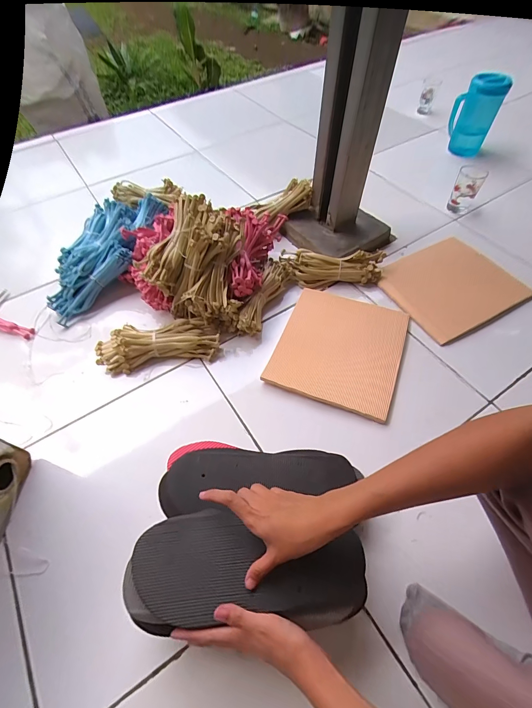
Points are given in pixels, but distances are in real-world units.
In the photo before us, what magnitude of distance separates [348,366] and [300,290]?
0.765 feet

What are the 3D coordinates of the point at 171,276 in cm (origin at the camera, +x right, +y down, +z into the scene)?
(-18.3, -15.2, 64.0)

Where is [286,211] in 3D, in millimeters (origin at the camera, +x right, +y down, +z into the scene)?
(51, -355, 822)

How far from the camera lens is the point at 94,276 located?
71.8cm

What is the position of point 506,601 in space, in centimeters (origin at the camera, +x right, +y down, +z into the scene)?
(32.1, 33.0, 44.0)

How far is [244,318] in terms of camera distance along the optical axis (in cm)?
64.5

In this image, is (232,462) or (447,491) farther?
(232,462)

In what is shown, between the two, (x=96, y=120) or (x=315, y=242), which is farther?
(x=96, y=120)

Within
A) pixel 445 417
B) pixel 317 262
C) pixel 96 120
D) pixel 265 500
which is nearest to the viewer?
pixel 265 500

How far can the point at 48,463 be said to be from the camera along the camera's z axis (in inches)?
22.14

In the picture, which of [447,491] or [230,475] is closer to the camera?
[447,491]

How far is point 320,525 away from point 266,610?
4.62 inches

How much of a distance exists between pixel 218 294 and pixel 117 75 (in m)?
1.92

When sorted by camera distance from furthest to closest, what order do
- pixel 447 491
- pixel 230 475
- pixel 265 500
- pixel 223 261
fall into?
pixel 223 261, pixel 230 475, pixel 265 500, pixel 447 491

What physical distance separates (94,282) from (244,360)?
372 mm

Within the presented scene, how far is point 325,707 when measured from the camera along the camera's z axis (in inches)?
11.12

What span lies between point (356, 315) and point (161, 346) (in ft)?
1.33

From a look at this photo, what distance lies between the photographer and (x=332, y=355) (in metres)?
0.67

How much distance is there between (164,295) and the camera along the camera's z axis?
660 millimetres

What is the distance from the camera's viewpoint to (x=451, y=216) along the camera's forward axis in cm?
90.3

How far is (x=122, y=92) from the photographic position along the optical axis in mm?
1733

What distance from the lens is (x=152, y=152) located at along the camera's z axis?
1.36 m

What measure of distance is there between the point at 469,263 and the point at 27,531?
0.97m
